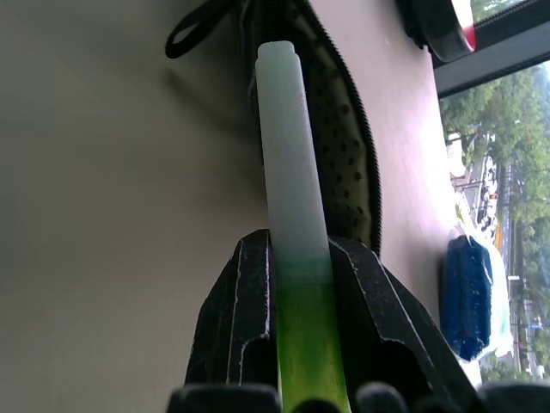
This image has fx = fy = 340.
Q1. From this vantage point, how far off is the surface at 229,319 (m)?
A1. 0.061 meters

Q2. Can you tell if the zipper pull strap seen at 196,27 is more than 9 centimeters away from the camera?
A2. yes

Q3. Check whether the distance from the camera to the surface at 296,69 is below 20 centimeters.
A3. yes

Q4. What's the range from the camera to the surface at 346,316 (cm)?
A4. 7.4 centimeters

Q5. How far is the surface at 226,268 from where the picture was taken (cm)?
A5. 7.7 centimeters

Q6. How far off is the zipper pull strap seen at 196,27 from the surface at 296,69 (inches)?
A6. 4.2 inches

